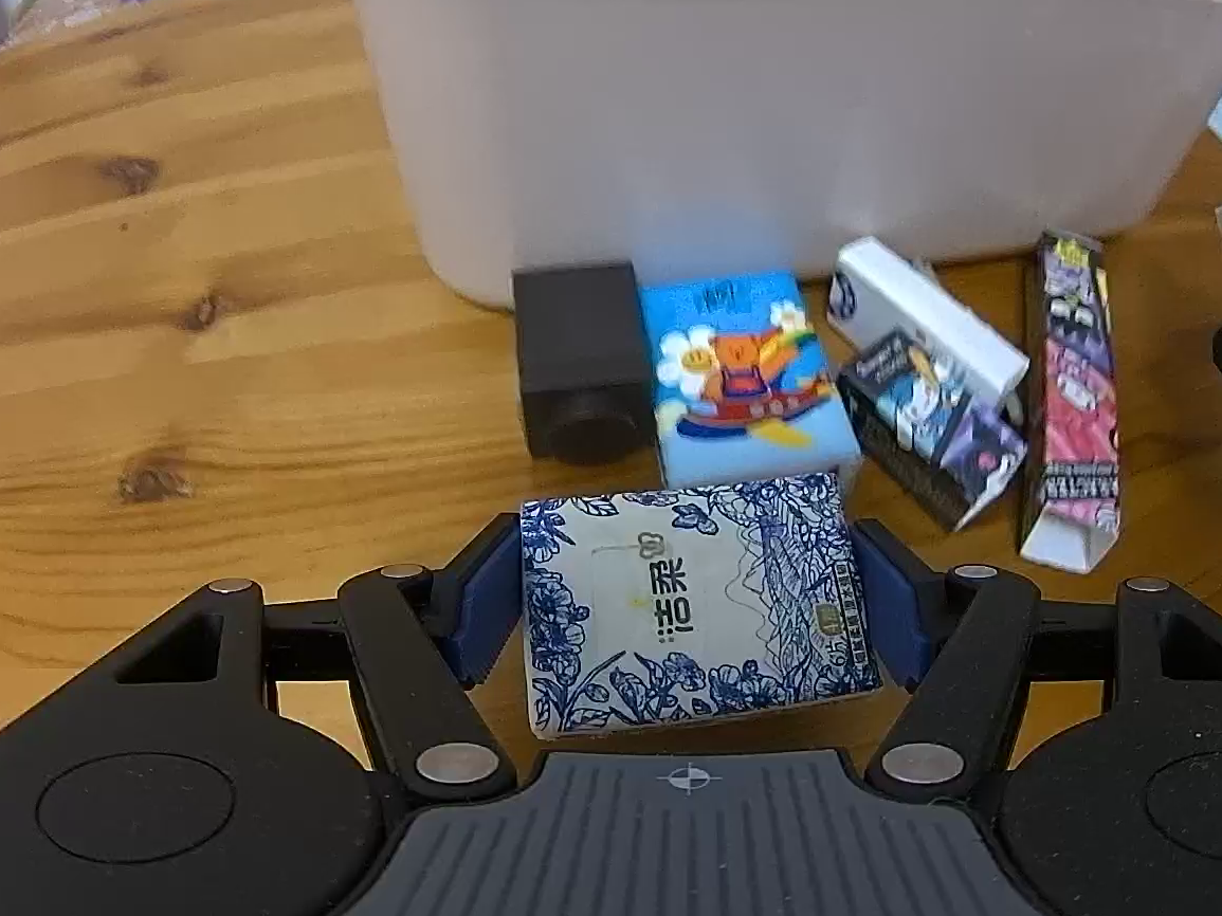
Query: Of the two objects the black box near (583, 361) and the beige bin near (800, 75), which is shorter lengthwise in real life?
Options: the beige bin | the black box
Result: the black box
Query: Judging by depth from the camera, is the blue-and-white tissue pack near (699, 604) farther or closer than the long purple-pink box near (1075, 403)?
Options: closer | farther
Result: closer
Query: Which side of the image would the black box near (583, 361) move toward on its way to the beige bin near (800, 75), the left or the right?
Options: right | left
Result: right
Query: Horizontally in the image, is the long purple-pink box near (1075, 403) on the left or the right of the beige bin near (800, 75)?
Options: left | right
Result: right
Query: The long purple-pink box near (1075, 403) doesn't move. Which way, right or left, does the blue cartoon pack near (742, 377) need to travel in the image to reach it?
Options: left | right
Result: right
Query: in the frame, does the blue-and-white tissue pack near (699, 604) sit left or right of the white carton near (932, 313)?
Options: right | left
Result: left
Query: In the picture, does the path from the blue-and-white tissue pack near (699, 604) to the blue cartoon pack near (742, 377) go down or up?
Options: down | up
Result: up
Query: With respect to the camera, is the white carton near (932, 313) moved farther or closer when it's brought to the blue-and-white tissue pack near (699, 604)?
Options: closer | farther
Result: closer
